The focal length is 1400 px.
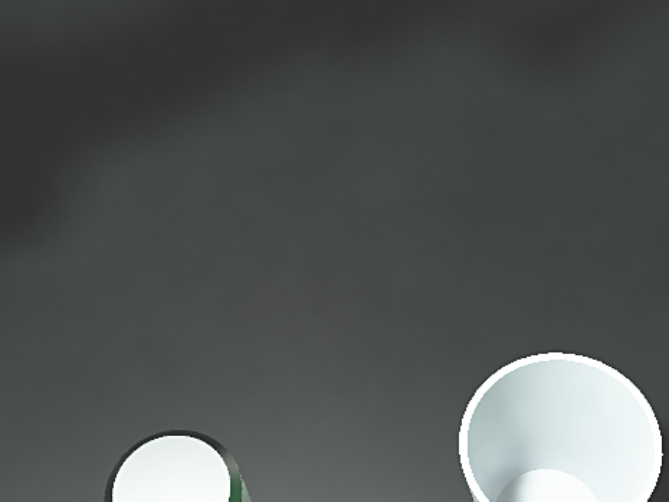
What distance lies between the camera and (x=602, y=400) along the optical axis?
0.599 m

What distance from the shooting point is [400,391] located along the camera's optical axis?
2.279 feet

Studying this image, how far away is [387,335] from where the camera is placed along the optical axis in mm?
711

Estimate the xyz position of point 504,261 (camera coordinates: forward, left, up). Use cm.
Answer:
(72.7, -8.9, -0.5)

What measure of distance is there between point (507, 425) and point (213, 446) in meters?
0.144

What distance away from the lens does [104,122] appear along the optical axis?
2.593ft

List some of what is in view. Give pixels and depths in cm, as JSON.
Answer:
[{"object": "cup", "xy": [557, 462], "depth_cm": 65.7}]

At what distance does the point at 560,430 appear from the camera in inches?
24.94

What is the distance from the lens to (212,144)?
0.777 m

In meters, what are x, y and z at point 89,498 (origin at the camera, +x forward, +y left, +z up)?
(0.680, 0.118, -0.119)

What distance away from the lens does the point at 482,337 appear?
0.706 m

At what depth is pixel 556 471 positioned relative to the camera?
0.663 metres
